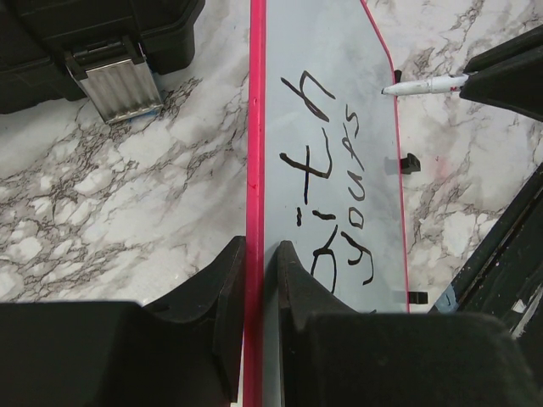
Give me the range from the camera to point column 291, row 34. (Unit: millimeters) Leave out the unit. 179
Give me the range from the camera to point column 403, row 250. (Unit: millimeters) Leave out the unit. 356
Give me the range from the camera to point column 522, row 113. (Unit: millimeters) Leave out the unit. 186
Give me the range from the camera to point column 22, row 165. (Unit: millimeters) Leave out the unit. 342
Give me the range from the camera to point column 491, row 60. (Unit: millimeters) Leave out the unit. 186
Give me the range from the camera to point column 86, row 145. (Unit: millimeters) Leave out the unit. 353
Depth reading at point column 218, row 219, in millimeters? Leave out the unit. 359
